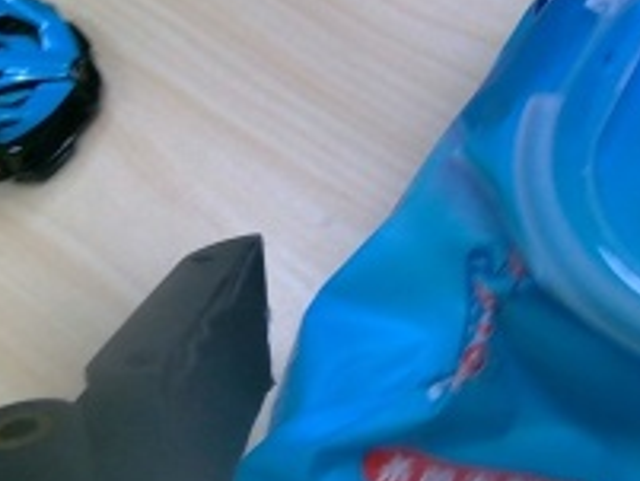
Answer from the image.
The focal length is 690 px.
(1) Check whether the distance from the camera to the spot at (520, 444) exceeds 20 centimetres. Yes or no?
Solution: No.
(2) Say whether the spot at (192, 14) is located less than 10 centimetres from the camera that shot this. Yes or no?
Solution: No.
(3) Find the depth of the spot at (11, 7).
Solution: Around 23.4 centimetres.
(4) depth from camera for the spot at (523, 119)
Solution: Around 13.2 centimetres.
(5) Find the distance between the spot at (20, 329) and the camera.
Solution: Around 20.5 centimetres.
